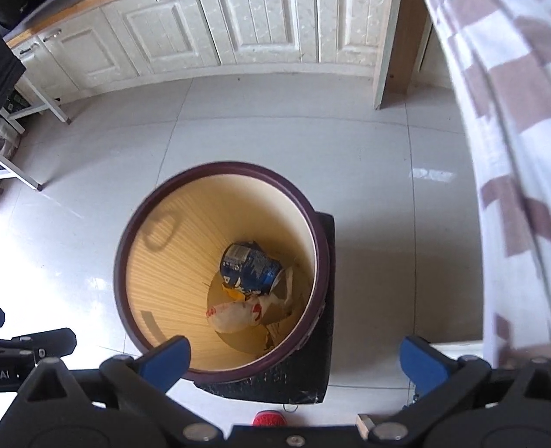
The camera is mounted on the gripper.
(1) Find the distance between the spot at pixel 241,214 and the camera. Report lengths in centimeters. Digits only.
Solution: 46.7
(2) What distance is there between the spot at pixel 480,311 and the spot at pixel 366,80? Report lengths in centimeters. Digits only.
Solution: 83.4
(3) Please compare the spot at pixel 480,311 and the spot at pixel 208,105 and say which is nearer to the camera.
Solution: spot at pixel 480,311
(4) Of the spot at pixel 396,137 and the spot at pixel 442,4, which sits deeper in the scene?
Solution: spot at pixel 396,137
